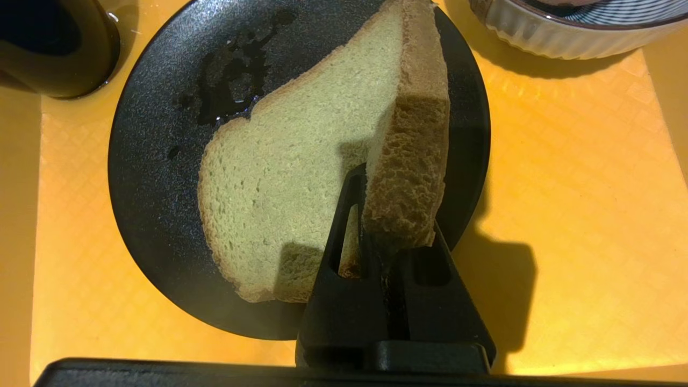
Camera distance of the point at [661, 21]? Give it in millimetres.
Approx. 120 millimeters
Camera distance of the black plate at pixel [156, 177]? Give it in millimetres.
Approx. 191 millimeters
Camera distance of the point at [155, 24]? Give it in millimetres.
Approx. 226 millimeters
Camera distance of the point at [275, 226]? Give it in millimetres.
Approx. 153 millimeters
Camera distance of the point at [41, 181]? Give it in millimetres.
Approx. 219 millimeters
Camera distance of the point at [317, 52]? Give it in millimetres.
Approx. 195 millimeters
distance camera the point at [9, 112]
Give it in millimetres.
Approx. 215 millimeters
